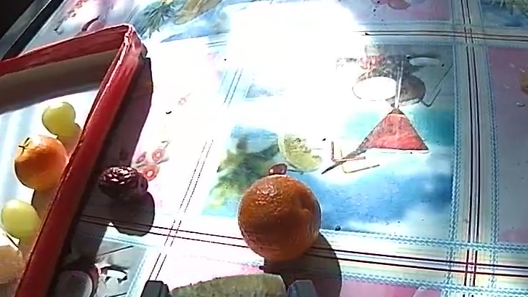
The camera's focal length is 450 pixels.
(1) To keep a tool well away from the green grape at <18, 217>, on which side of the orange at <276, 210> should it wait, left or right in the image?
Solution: Right.
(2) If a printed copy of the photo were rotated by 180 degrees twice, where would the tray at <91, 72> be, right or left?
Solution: Left.
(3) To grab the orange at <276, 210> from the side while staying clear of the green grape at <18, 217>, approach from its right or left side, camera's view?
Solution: Right.
